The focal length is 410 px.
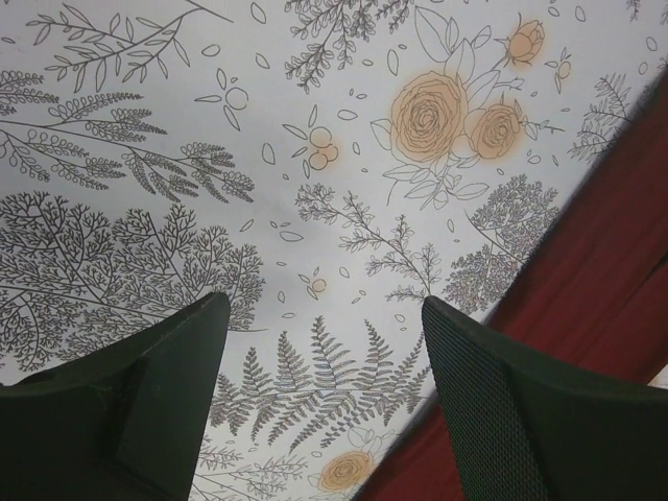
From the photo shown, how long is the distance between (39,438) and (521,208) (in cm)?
23.3

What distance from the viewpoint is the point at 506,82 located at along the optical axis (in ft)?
0.615

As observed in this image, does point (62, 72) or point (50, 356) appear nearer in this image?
point (62, 72)

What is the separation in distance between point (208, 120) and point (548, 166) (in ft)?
0.586

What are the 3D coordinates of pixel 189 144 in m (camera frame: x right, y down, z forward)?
(-0.051, -0.041, 0.152)

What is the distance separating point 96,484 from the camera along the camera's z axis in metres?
0.070

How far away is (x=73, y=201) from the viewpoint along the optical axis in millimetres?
147

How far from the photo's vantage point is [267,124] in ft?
0.520

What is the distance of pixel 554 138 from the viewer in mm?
213

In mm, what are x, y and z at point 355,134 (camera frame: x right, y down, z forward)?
(12, -51, 173)

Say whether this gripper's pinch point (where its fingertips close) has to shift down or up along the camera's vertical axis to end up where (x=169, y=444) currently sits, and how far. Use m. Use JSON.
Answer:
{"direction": "down", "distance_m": 0.027}

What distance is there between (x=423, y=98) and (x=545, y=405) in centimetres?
14.5

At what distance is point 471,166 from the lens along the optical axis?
202 mm

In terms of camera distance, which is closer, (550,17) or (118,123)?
(118,123)

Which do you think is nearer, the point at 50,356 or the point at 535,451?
the point at 535,451

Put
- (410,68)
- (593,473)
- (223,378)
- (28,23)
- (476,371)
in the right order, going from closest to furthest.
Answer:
(593,473) < (476,371) < (28,23) < (410,68) < (223,378)

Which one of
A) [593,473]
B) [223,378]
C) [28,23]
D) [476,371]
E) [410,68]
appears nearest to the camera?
[593,473]

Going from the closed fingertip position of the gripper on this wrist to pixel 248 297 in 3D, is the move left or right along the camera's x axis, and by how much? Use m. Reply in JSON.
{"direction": "left", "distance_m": 0.035}

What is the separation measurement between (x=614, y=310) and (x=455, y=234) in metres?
0.170

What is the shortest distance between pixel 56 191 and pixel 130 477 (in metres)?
0.108

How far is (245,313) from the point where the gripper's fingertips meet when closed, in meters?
0.059

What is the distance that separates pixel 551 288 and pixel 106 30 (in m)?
0.268

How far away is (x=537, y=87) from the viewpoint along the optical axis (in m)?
0.194

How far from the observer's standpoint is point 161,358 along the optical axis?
92 mm

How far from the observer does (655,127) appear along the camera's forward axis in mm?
232

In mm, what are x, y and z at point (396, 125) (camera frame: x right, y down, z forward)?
(31, -56, 178)

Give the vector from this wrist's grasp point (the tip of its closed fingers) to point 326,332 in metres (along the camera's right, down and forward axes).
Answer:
(0.002, 0.023, 0.069)
